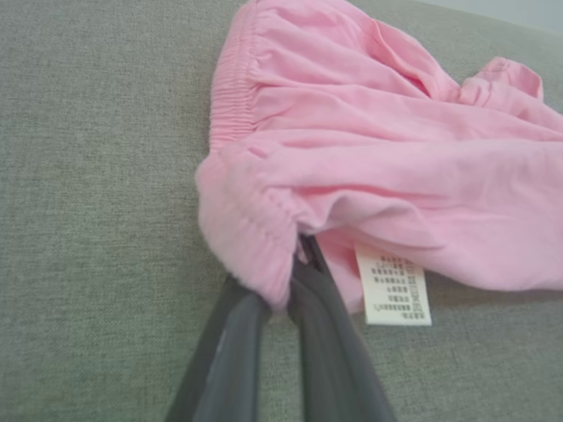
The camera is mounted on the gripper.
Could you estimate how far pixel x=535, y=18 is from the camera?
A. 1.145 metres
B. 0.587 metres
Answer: A
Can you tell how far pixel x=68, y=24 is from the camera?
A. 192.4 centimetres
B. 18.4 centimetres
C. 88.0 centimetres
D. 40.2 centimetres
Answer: B
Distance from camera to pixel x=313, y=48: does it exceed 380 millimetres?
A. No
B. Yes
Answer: A
